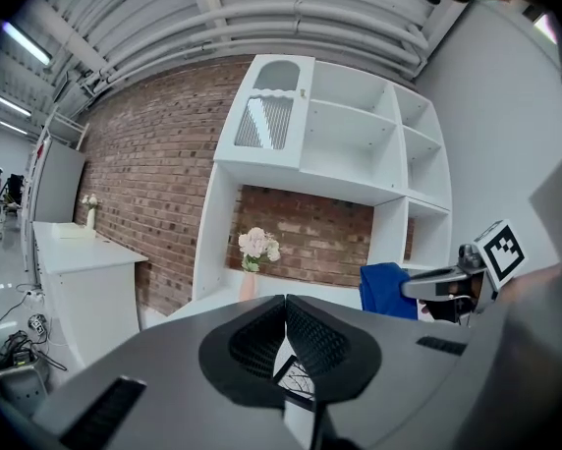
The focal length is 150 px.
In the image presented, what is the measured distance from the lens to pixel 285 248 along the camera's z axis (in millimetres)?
763

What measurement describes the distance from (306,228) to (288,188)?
231 mm

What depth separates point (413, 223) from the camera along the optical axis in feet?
2.174

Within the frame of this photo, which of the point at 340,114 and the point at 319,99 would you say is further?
the point at 319,99

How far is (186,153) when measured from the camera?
0.812 metres

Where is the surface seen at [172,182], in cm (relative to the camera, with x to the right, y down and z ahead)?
(-69.2, -26.8, 80.7)

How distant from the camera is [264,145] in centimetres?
46.7

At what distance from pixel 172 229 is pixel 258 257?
0.669m

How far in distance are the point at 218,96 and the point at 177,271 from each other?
48.36 inches

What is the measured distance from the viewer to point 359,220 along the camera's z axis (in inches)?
29.66

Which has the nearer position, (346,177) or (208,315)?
(208,315)

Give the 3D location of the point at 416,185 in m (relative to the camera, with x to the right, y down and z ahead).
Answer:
(0.749, -0.217, 0.637)

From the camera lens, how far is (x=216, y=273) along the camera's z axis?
620 millimetres

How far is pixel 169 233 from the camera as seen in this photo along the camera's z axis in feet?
2.601

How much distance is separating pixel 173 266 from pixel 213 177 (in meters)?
0.670

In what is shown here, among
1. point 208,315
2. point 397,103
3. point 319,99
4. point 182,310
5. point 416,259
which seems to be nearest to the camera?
point 208,315

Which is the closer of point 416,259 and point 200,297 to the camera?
point 200,297

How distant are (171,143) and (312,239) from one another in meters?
1.129

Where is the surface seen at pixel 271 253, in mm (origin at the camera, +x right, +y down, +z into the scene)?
(-31, 94, 493)

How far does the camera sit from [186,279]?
77.8cm

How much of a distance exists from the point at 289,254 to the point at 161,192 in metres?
0.899

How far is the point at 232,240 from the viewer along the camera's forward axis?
30.50 inches

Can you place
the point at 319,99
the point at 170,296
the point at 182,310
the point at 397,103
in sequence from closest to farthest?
the point at 182,310 < the point at 397,103 < the point at 319,99 < the point at 170,296
